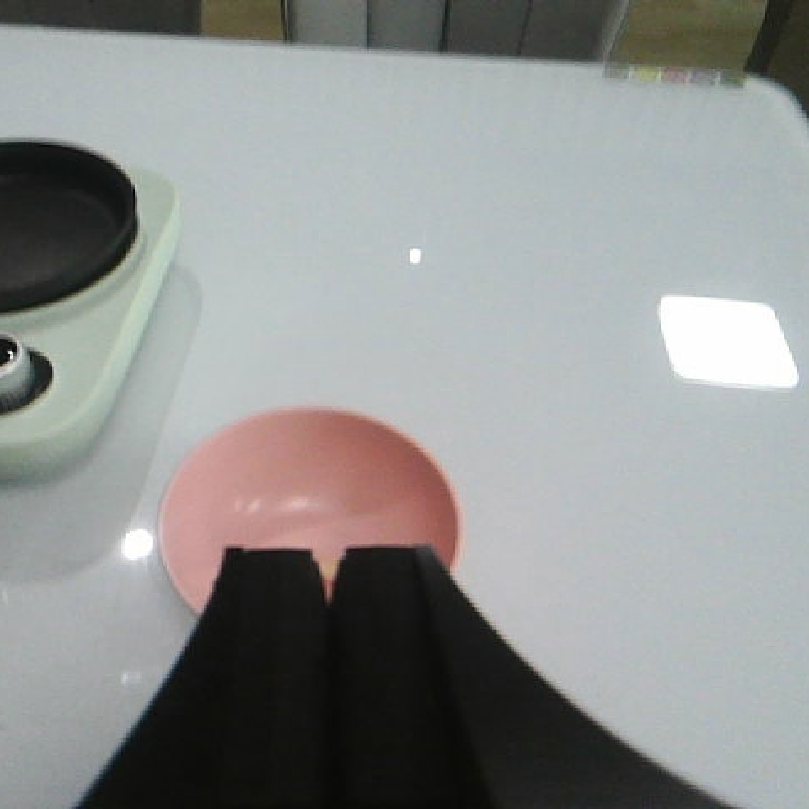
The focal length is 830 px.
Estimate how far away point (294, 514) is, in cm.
41.9
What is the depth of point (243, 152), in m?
0.696
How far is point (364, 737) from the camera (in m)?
0.080
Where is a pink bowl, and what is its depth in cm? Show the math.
Position in the image: (321, 481)
Edges: (161, 524), (443, 475)
Size in pixels = √((443 − 161)² + (524 − 475)²) = 286 px
True size ≈ 13.1 cm
Distance from the camera = focal length × true size / size in pixels = 830 × 13.1 / 286 = 38.0 cm
